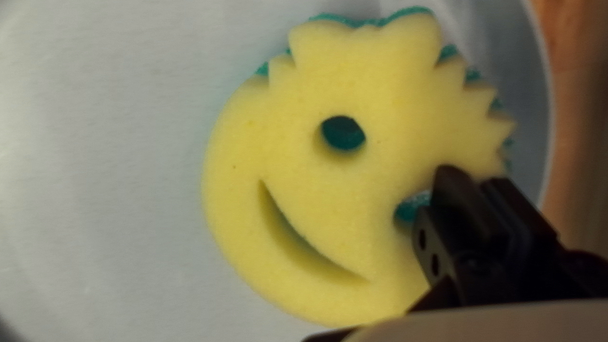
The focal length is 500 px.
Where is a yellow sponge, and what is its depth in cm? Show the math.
Pixel: (307, 167)
Edges: (247, 282), (456, 53)
Apparent size = √((456 - 247)² + (282 - 53)²) = 310 px
Actual size ≈ 9.6 cm
Distance = focal length · actual size / apparent size = 500 · 9.6 / 310 = 15.5 cm
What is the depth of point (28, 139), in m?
0.181
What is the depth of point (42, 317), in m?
0.216
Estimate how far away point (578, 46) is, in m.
0.205
